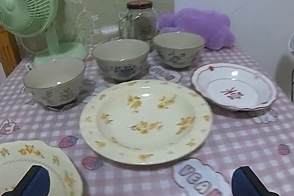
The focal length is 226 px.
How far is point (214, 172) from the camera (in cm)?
28.8
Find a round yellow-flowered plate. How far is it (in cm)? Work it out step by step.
Pixel: (145, 120)
Edges: (79, 122), (212, 122)
Size in the image = 212 − 79 = 133 px
Actual size ≈ 20.3 cm
Distance from the camera = focal length × actual size / size in the image = 226 × 20.3 / 133 = 34.5 cm
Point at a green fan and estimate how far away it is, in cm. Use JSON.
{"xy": [23, 7], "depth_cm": 43.6}
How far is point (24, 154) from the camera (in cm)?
30.1
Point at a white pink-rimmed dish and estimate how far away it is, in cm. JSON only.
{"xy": [233, 89], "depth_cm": 44.3}
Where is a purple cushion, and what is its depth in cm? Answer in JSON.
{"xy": [197, 27], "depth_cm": 59.9}
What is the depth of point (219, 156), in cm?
31.1
